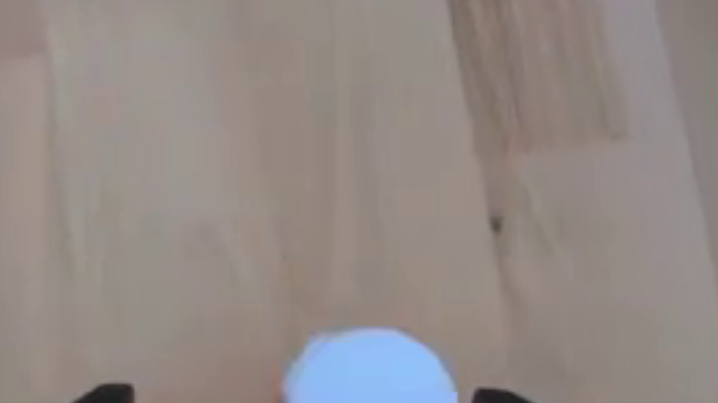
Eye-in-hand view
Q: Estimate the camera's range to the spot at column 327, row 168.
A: 20.6 cm
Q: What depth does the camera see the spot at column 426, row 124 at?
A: 21.0 cm
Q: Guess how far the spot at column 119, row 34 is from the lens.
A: 20.6 cm
